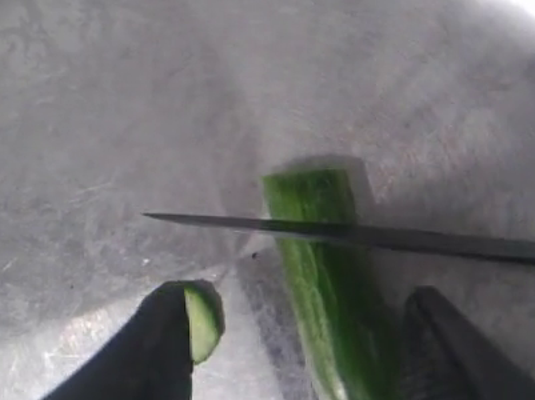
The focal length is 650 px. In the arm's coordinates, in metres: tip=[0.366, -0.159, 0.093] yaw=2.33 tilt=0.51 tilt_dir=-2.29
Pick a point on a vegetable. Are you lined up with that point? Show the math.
Vegetable: at (334, 311)
Where the gripper would land: (305, 308)
Gap right in the picture ≈ 0.008 m
Gap up in the picture ≈ -0.001 m
Picture right, in the arm's axes = (cos(yaw), sin(yaw)) = (cos(2.33), sin(2.33)) = (-0.688, 0.725)
Picture up, in the arm's axes = (-sin(yaw), cos(yaw)) = (-0.725, -0.688)
Move = gap right × picture right + gap up × picture up = 0.008 × (-0.688, 0.725) + (-0.001) × (-0.725, -0.688) = (-0.005, 0.006) m
Goal = tip + move = (0.366, -0.159) + (-0.005, 0.006) = (0.361, -0.153) m
Distance to move = √((-0.005)² + 0.006²) = 0.008 m
Lined up (within 0.02 m)? 0.008 < 0.02, so yes
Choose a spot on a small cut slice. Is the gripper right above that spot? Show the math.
Small cut slice: at (204, 322)
Where the gripper would land: (305, 308)
Gap right in the picture ≈ -0.029 m
Gap up in the picture ≈ -0.004 m
Picture right, in the arm's axes = (cos(yaw), sin(yaw)) = (cos(2.33), sin(2.33)) = (-0.688, 0.725)
Picture up, in the arm's axes = (-sin(yaw), cos(yaw)) = (-0.725, -0.688)
Move = gap right × picture right + gap up × picture up = -0.029 × (-0.688, 0.725) + (-0.004) × (-0.725, -0.688) = (0.023, -0.018) m
Goal = tip + move = (0.366, -0.159) + (0.023, -0.018) = (0.389, -0.177) m
Distance to move = √(0.023² + (-0.018)²) = 0.029 m
Lined up (within 0.02 m)? 0.029 ≥ 0.02, so no
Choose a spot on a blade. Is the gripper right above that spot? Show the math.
Blade: at (424, 244)
Where the gripper would land: (305, 308)
Gap right in the picture ≈ 0.034 m
Gap up in the picture ≈ 0.017 m
Picture right, in the arm's axes = (cos(yaw), sin(yaw)) = (cos(2.33), sin(2.33)) = (-0.688, 0.725)
Picture up, in the arm's axes = (-sin(yaw), cos(yaw)) = (-0.725, -0.688)
Move = gap right × picture right + gap up × picture up = 0.034 × (-0.688, 0.725) + 0.017 × (-0.725, -0.688) = (-0.036, 0.013) m
Goal = tip + move = (0.366, -0.159) + (-0.036, 0.013) = (0.330, -0.146) m
Distance to move = √((-0.036)² + 0.013²) = 0.038 m
Lined up (within 0.02 m)? 0.038 ≥ 0.02, so no
